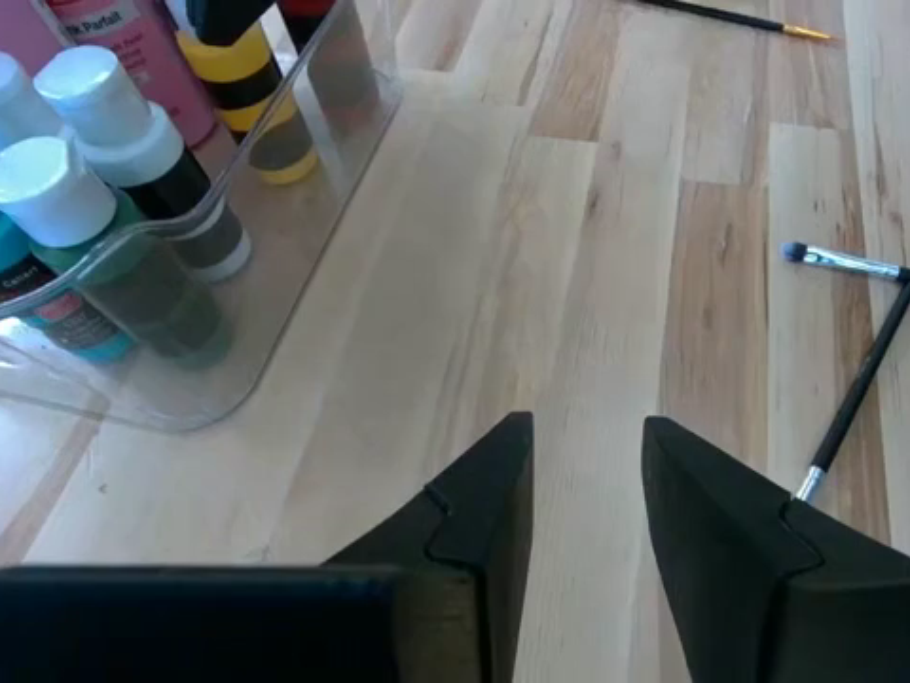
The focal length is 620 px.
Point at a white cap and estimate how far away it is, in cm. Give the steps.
Pixel: (38, 181)
Edges: (18, 223), (81, 160)
Span in pixels = √((81 − 18)² + (223 − 160)²) = 89 px
Physical span ≈ 2.6 cm
Depth = focal length × physical span ÷ span in pixels = 620 × 2.6 ÷ 89 = 18.1 cm
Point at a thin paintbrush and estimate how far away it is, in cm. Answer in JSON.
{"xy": [810, 255], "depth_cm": 27.8}
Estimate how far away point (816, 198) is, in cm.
29.9
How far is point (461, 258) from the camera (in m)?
0.286
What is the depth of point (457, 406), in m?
0.249
